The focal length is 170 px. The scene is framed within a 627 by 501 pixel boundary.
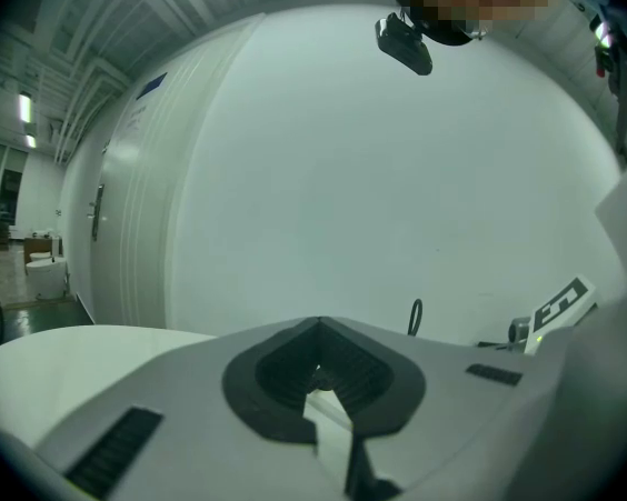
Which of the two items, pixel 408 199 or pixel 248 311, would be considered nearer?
pixel 408 199

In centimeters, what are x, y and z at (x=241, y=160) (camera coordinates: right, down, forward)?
(-17.9, -22.0, 36.2)

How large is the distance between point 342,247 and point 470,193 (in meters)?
0.319

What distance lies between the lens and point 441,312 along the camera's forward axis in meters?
0.302

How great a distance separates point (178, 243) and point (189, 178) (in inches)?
7.46

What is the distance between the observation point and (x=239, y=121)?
1.183ft

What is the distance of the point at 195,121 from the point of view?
0.385 metres

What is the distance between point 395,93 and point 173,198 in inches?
26.51

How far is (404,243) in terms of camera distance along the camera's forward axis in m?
0.312

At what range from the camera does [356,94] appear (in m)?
0.308

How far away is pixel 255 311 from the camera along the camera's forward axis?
37.5 centimetres

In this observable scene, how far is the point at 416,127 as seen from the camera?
29.0cm

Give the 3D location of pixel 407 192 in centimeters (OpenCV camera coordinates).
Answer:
(19.4, -11.7, 30.5)

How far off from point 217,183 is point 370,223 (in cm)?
38.4

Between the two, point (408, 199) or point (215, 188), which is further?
point (215, 188)

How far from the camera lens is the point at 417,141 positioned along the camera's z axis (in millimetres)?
292

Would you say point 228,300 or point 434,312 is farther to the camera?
point 228,300

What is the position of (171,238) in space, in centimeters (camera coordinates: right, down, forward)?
(-41.2, -2.8, 40.6)

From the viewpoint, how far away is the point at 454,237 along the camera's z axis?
0.955 feet

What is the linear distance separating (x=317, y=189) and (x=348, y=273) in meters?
0.187

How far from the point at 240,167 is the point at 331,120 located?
0.246 m
